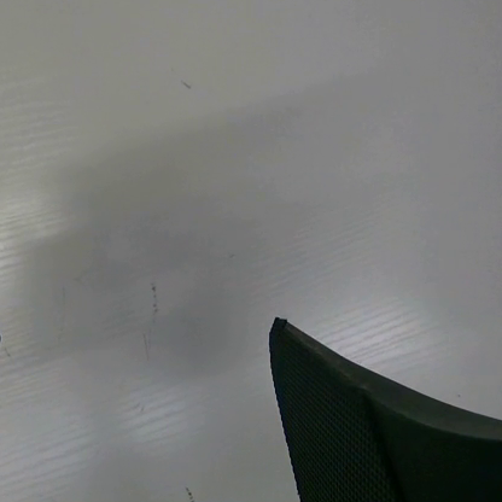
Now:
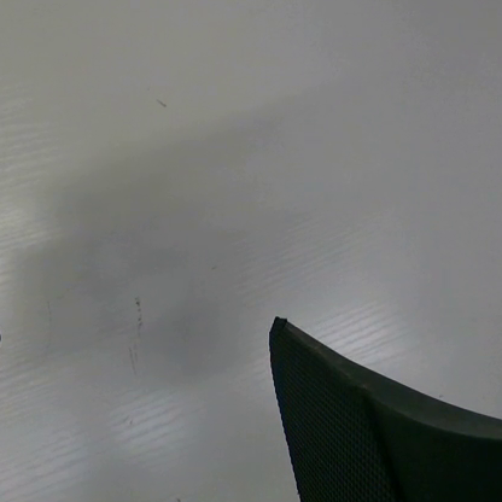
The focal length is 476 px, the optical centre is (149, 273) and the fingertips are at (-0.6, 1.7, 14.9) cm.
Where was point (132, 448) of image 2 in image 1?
[143, 434]
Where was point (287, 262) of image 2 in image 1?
[305, 254]
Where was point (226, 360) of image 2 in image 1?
[238, 352]
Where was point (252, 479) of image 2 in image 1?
[260, 472]
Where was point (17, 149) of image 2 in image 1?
[37, 126]
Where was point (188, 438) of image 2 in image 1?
[199, 427]
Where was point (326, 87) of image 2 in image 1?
[350, 76]
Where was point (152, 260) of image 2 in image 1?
[167, 248]
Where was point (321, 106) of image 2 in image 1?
[344, 96]
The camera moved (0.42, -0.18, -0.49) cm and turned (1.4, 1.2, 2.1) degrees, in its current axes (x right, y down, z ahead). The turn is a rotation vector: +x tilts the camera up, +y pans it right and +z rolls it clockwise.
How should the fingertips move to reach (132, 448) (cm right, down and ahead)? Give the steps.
Same point in image 1: (143, 434)
Lens distortion: small
Corrected for the turn = (143, 434) rotated by (-1.4, -1.2, -2.1) degrees = (139, 447)
Disparity in x = 139 - 132 = 7 px, too small to triangulate
Depth ≈ 29.6 cm
Right of the camera = (x - centre x) * depth / focal length = (132 - 149) * 29.6 / 476 = -1.1 cm
Down from the camera = (y - centre y) * depth / focal length = (448 - 273) * 29.6 / 476 = 10.9 cm
From the fingertips = (right, down, depth) - fingertips = (-1.1, 10.9, 29.6) - (-0.6, 1.7, 14.9) = (-0.5, 9.2, 14.7) cm
Would closing now pinch that exact spot? no
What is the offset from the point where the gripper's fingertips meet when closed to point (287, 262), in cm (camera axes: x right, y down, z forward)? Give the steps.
Same point in image 1: (305, 254)
Lens distortion: small
Corrected for the turn = (305, 254) rotated by (-1.4, -1.2, -2.1) degrees = (293, 260)
Disparity in x = 293 - 287 = 6 px, too small to triangulate
Depth ≈ 30.4 cm
Right of the camera = (x - centre x) * depth / focal length = (287 - 149) * 30.4 / 476 = 8.8 cm
Down from the camera = (y - centre y) * depth / focal length = (262 - 273) * 30.4 / 476 = -0.7 cm
From the fingertips = (right, down, depth) - fingertips = (8.8, -0.7, 30.4) - (-0.6, 1.7, 14.9) = (9.4, -2.4, 15.5) cm
Would closing now pinch that exact spot? no
